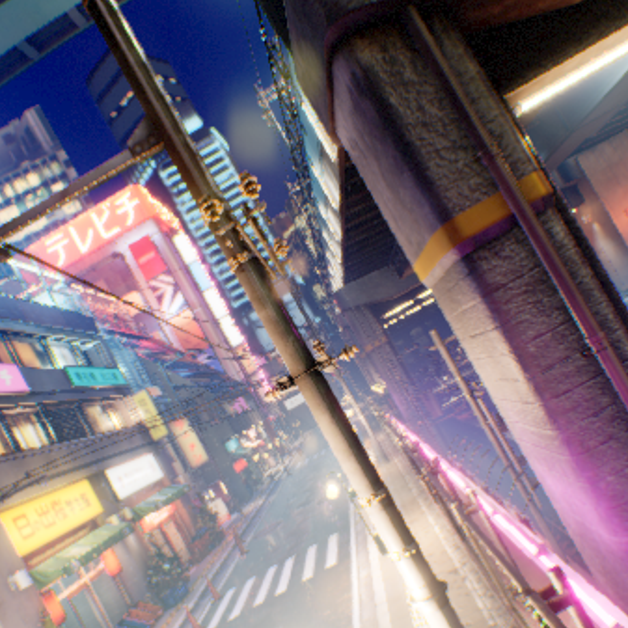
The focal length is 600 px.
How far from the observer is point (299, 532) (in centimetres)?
2136

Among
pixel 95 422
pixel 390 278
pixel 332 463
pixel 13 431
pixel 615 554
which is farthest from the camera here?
pixel 390 278

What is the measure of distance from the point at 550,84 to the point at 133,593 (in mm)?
19014

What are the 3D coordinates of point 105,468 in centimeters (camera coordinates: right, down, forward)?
(-807, 605, 2220)

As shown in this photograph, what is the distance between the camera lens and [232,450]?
4145 cm

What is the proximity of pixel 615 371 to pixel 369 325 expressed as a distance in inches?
1270

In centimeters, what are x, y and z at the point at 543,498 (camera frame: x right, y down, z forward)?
(1274, 1046, 3270)

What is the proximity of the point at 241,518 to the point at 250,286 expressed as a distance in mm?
29433

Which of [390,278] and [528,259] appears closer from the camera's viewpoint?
[528,259]

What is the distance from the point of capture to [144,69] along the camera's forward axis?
4440 mm

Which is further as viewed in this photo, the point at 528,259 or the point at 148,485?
the point at 148,485

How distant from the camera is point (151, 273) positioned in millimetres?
62980

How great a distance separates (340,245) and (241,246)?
2406 cm

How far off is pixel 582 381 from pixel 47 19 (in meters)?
26.8

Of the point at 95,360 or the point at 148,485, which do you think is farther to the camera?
the point at 95,360

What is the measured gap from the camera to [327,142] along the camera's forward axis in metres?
17.0

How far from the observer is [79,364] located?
26.8m

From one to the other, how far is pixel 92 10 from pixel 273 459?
5117 cm

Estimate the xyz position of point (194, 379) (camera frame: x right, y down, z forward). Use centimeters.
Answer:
(-1058, 601, 5181)

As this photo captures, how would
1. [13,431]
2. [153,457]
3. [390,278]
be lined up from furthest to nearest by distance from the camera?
1. [390,278]
2. [153,457]
3. [13,431]

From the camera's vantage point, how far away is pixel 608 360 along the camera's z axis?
24.3 feet

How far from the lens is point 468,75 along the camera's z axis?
814 centimetres

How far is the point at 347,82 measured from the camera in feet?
28.2
